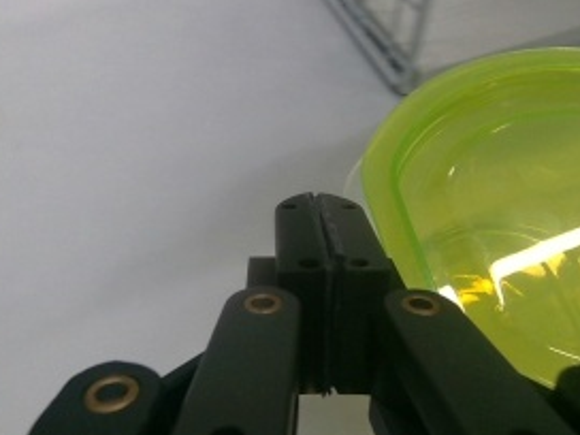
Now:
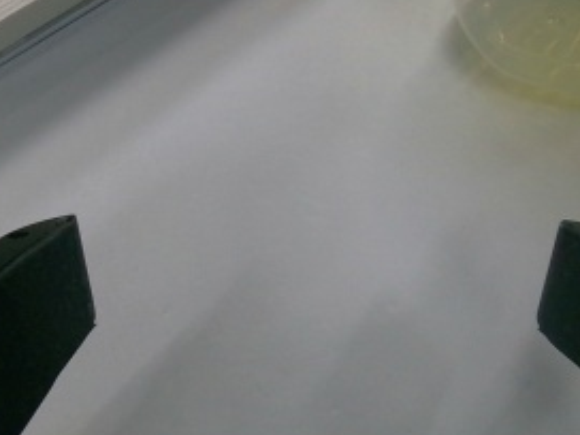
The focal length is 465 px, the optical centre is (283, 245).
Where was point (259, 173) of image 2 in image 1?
out of view
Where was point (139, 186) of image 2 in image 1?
out of view
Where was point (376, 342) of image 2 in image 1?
out of view
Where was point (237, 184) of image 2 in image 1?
out of view
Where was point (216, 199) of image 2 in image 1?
out of view
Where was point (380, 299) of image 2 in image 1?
out of view
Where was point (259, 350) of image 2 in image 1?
out of view
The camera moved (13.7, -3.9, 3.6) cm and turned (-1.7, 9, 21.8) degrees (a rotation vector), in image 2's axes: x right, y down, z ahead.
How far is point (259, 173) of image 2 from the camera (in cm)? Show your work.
Match in image 1: out of view, so can't triangulate
Estimated depth ≈ 14.8 cm
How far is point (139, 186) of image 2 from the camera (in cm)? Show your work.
Match in image 1: out of view, so can't triangulate
Estimated depth ≈ 14.8 cm
